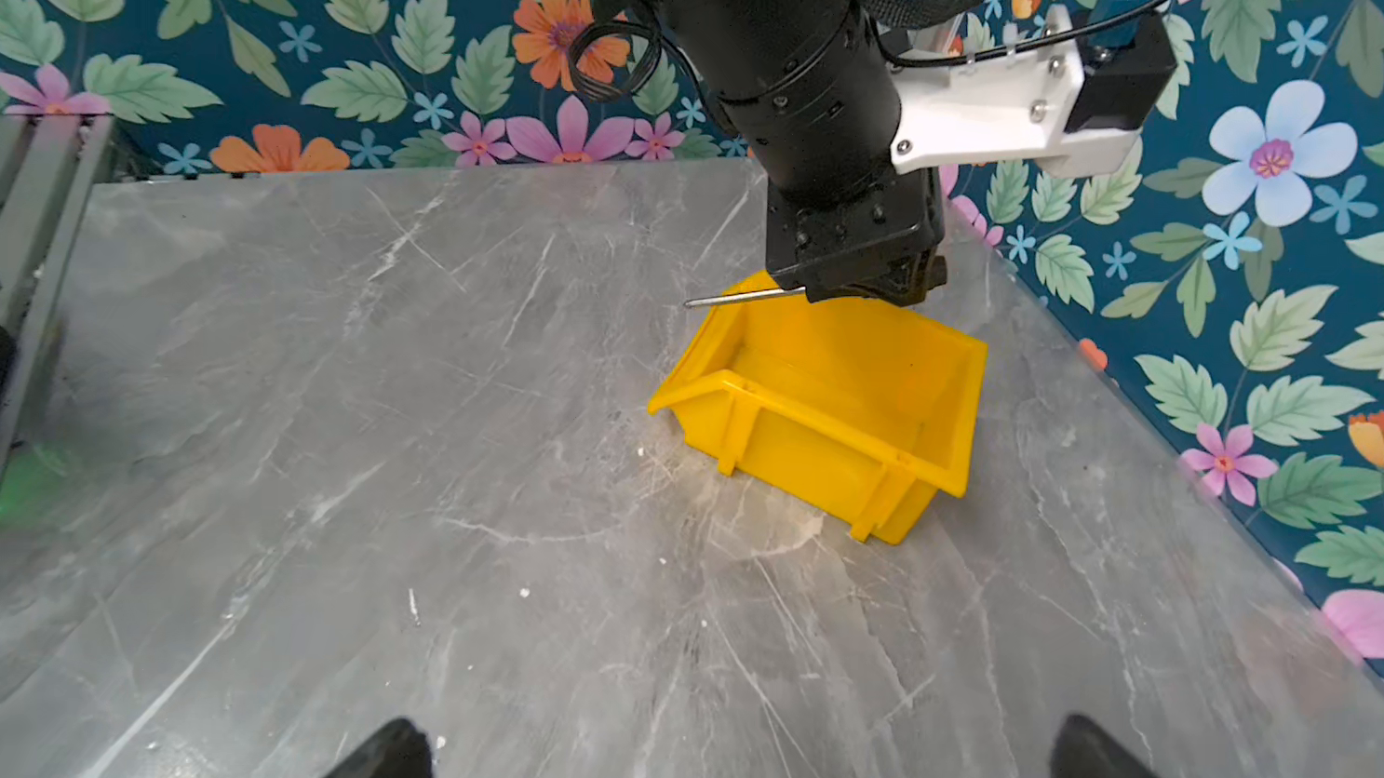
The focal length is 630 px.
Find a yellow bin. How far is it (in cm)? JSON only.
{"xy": [782, 407], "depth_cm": 33.0}
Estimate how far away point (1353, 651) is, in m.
0.408
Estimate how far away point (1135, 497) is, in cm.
46.1
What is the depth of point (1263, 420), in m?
0.441
